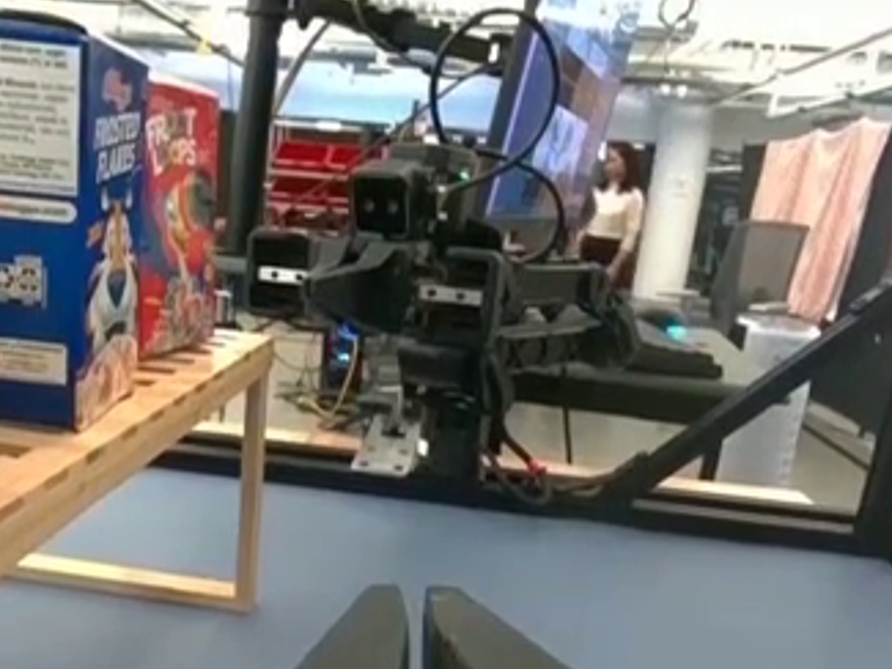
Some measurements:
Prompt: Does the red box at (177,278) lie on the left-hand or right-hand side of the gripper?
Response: left

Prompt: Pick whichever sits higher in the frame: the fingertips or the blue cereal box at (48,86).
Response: the blue cereal box at (48,86)

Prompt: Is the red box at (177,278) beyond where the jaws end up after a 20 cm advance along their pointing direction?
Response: yes

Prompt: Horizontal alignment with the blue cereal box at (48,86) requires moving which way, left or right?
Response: left

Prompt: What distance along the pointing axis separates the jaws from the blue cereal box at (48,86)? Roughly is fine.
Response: 7 in

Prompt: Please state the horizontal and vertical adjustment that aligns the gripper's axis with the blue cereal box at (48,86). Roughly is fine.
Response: 4 in left / 3 in up

